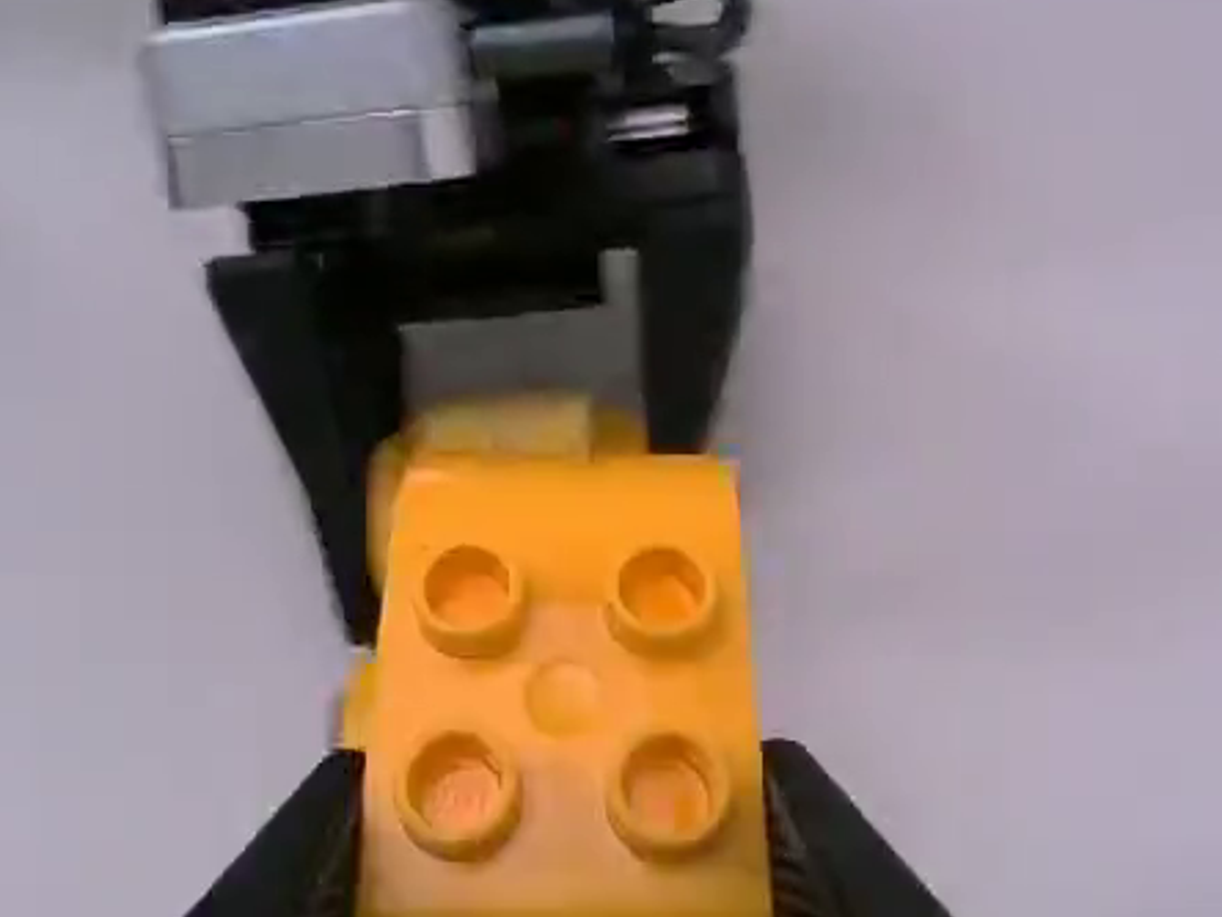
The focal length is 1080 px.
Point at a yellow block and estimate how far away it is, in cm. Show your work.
Location: (568, 893)
Endpoints: (370, 758), (758, 758)
Span in the image = 758 - 370 = 388 px
Physical span ≈ 3.1 cm
Distance = focal length × physical span / span in the image = 1080 × 3.1 / 388 = 8.6 cm
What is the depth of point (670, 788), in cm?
8.4
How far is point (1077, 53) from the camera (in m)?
0.319
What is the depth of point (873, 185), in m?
0.294
